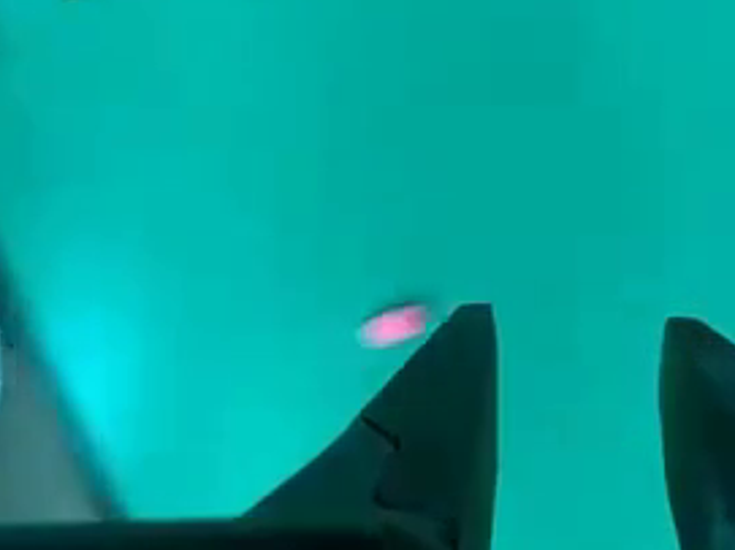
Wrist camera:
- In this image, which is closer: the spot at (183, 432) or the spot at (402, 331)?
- The spot at (402, 331), by the look of it.
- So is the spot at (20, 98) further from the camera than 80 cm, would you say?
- nope
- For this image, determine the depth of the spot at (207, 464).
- Around 42.3 cm.
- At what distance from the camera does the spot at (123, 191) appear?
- About 37.1 cm from the camera.
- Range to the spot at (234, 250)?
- That's 36.5 cm.
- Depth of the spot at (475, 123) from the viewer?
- 30.5 cm from the camera.
